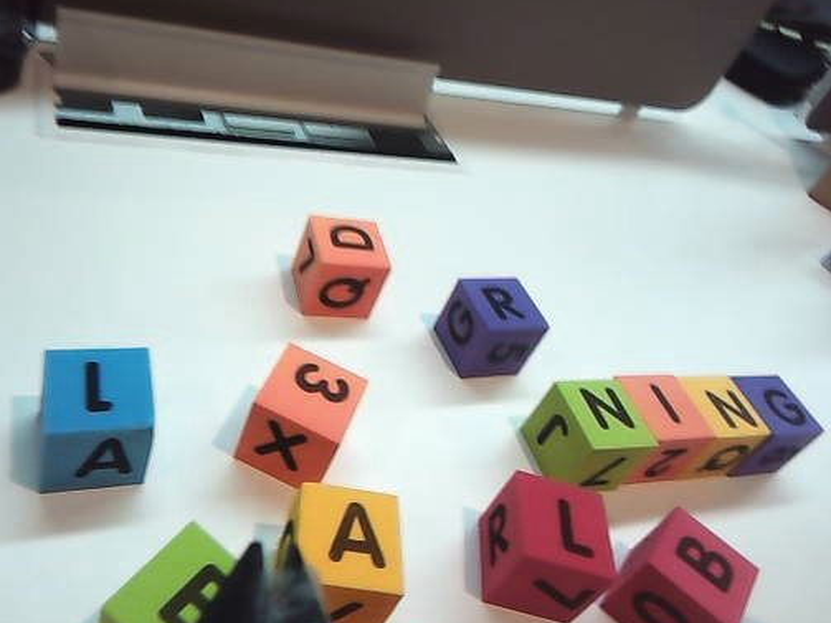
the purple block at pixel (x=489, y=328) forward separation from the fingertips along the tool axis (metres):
0.347
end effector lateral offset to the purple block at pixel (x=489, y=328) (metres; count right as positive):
0.101
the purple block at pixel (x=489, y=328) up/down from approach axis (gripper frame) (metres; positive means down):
0.189
